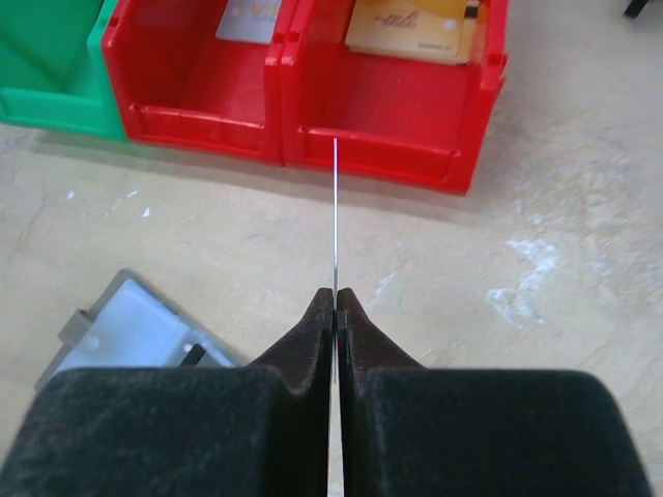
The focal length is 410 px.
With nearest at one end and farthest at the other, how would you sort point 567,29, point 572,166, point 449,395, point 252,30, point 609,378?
point 449,395
point 609,378
point 572,166
point 567,29
point 252,30

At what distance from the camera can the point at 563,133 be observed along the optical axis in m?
0.279

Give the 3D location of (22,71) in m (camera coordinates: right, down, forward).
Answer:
(-0.246, -0.142, 0.313)

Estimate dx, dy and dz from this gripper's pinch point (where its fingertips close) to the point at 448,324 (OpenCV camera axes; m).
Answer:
(0.071, 0.029, 0.108)

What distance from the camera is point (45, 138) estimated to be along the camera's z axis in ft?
1.117

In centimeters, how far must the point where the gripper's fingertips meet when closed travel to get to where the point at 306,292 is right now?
12.9

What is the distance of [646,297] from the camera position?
0.245 metres

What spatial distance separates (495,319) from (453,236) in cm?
6.0

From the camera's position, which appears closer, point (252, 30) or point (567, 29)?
point (567, 29)

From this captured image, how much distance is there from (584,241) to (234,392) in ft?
0.923

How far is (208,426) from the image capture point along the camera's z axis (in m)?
0.032

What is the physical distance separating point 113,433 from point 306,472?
38 mm

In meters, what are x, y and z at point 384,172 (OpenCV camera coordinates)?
(0.029, -0.051, 0.255)

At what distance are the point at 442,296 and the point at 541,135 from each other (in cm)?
13.4

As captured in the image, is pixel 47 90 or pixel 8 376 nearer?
pixel 8 376

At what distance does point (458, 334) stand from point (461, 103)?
16.5 cm

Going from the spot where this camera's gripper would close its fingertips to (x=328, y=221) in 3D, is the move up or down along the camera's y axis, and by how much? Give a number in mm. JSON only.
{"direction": "up", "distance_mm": 39}

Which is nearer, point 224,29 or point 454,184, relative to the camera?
point 454,184

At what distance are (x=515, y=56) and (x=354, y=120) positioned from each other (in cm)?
12.8

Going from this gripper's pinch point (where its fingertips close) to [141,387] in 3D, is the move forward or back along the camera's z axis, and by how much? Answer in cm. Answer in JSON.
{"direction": "back", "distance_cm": 11.6}

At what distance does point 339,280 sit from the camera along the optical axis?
275 mm

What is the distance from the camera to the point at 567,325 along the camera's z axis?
0.248 meters

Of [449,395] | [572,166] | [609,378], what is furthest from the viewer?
[572,166]

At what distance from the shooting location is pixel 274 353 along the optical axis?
87 millimetres

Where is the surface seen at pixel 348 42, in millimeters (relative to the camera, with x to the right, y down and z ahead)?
(8, -163, 312)

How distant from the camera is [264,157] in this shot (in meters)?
0.272

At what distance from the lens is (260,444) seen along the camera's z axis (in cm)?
3.3
